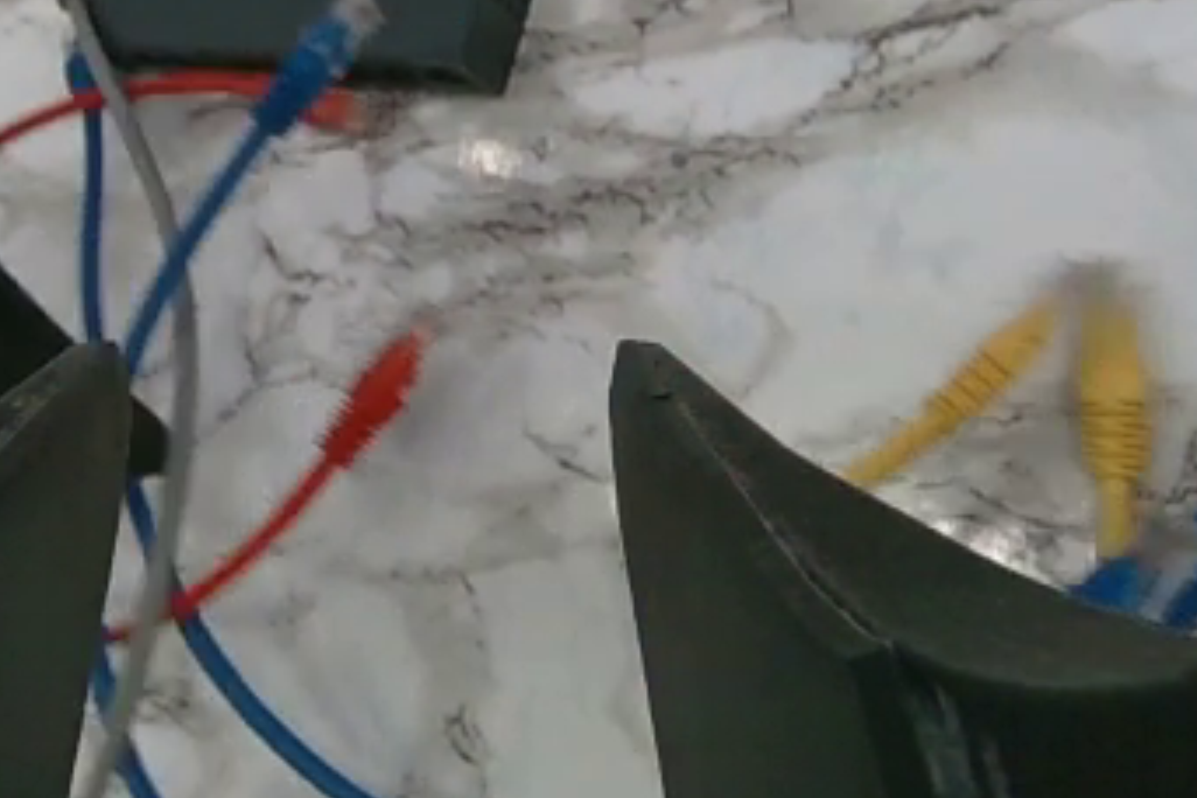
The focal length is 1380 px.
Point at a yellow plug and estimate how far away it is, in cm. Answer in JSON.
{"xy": [1114, 369], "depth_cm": 27.6}
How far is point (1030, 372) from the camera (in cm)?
28.5
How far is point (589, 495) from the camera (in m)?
0.329
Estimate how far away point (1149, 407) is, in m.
0.271
